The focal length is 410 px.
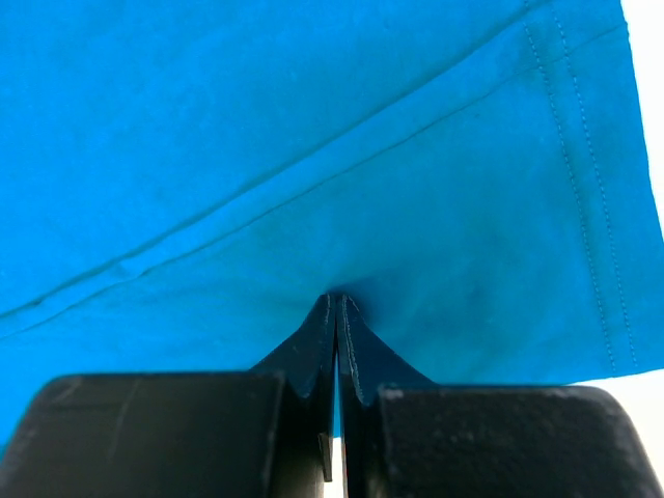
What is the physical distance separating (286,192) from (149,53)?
0.196 ft

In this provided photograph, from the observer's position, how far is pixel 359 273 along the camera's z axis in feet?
0.472

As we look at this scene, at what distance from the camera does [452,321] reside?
14.7 cm

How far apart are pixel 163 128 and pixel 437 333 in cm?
11.8

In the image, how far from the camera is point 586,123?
4.60 inches

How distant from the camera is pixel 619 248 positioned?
12.9cm

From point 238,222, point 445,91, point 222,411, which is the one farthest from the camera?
point 238,222

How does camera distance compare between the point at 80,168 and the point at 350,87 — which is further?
the point at 80,168

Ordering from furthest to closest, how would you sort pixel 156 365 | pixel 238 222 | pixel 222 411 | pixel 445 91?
1. pixel 156 365
2. pixel 238 222
3. pixel 445 91
4. pixel 222 411

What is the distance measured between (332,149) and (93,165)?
3.32 inches

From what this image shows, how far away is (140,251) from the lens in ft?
0.493

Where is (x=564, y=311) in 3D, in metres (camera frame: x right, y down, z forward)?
(0.077, 0.019, 0.140)

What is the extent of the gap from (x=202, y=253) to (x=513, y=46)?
0.118 meters

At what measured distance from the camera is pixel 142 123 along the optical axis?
0.133 metres

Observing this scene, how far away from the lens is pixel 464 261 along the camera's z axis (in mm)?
138

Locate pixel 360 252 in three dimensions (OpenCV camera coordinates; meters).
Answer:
(0.007, -0.001, 0.141)

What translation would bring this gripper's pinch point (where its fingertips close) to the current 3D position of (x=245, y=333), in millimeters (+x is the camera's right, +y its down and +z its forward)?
(-36, 13, 11)

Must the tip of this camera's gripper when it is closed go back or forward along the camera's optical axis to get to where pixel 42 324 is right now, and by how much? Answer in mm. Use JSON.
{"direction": "forward", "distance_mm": 21}

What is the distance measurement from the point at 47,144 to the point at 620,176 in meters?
0.188

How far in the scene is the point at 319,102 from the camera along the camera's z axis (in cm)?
12.4

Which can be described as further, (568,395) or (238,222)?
(238,222)

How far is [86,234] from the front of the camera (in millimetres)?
151

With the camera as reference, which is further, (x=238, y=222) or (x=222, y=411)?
(x=238, y=222)

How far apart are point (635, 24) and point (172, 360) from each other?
0.634ft

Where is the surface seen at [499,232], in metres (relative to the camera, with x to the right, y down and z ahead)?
(0.052, -0.007, 0.133)

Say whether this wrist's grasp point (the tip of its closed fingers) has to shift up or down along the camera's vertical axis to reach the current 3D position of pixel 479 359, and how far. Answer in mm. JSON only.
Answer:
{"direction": "down", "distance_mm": 21}

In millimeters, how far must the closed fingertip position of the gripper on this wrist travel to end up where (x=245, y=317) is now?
37
